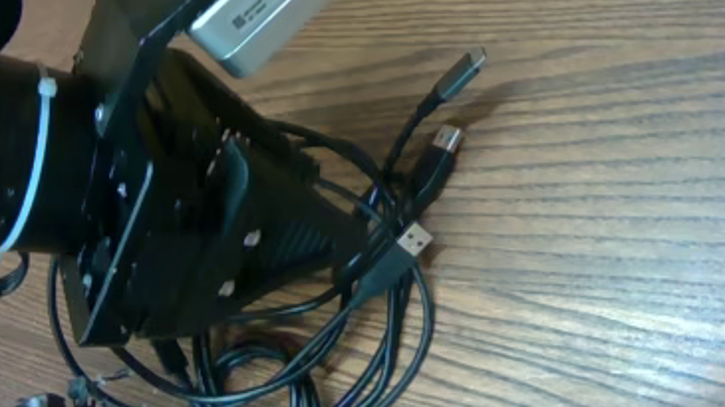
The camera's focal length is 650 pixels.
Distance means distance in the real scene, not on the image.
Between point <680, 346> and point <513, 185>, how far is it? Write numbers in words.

Ten centimetres

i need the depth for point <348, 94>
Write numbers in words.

Thirty-five centimetres

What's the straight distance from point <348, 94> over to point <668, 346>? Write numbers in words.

Twenty centimetres

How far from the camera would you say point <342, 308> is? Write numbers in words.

Thirty centimetres

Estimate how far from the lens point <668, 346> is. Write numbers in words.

Twenty-five centimetres

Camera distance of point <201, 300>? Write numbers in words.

Twenty-one centimetres

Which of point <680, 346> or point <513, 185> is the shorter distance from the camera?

Point <680, 346>

